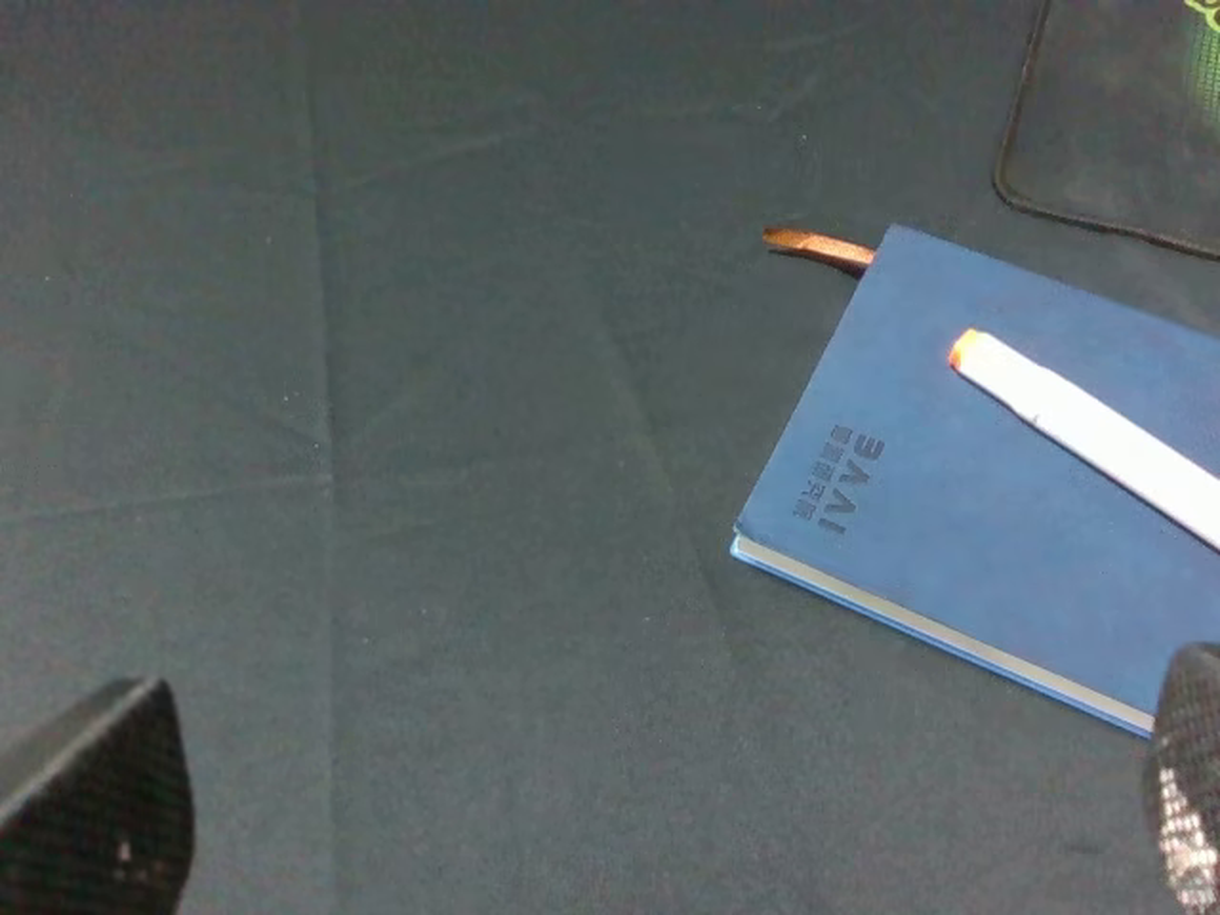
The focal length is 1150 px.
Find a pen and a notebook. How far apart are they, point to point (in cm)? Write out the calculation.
Pen: at (1039, 395), depth ≈ 39.1 cm
Notebook: at (904, 500), depth ≈ 38.2 cm
Offset in the image plane ≈ 5.9 cm
Depth offset = 39.1 - 38.2 = 0.9 cm
Straight-line distance = √(offset in the image plane² + depth offset²) = √(5.9² + 0.9²) = 6.0 cm
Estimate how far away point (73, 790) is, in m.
0.09
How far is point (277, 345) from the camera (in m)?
0.44
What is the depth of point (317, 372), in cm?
43.1
